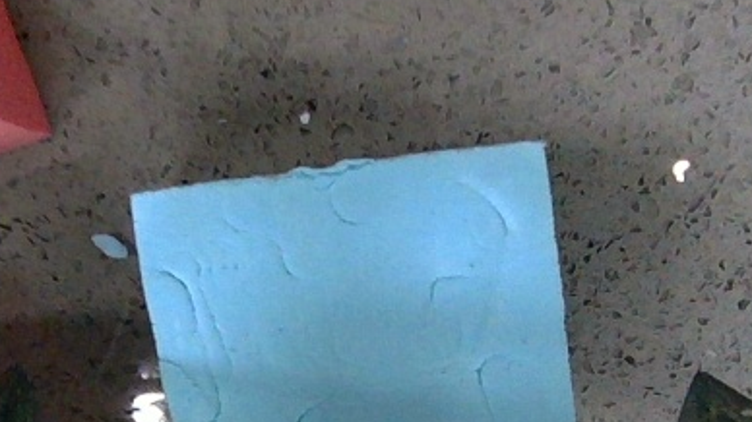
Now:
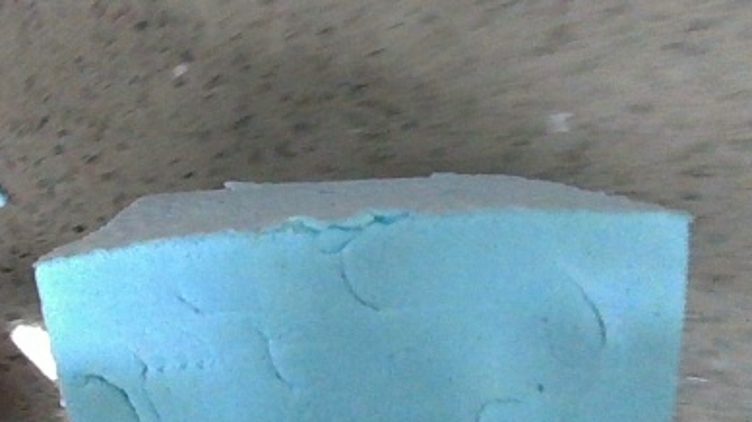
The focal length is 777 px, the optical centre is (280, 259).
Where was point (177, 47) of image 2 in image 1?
[303, 95]
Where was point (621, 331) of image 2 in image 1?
moved
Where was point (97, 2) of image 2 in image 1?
[223, 50]
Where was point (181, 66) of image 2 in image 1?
[306, 114]
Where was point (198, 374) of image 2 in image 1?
moved
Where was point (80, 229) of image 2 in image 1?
hidden
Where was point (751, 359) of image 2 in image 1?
out of view
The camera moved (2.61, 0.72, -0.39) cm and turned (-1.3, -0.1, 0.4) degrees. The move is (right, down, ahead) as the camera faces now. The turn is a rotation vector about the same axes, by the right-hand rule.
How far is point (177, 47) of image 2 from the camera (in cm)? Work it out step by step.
Match in image 1: (303, 95)
Lens distortion: small
Without the rotation = (303, 95) rotated by (1.3, 0.1, -0.4) degrees = (303, 76)
Disparity in x = 303 - 177 = 126 px
Pixels from centre = 303 - 280 = 23 px
Depth = (focal length * move right - pixels from centre * move ahead) / disparity = (777 * 2.61 - 23 * (-0.39)) / 126 = (2027.97 - (-8.97)) / 126 = 2036.94 / 126 = 16.2 cm
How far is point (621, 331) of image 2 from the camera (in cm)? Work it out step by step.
Match in image 1: it moved, so can't triangulate
Estimated depth: about 6.8 cm
